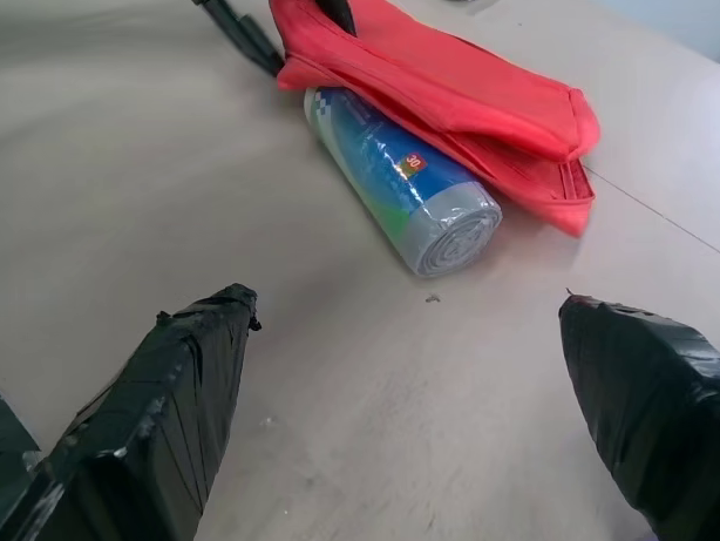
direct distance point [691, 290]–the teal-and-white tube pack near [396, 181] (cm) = 20.1
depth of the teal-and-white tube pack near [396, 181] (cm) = 23.5
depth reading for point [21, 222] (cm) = 22.7
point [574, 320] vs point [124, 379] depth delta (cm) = 3.2
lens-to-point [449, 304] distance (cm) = 24.2
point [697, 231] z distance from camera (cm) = 32.3
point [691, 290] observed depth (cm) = 28.5
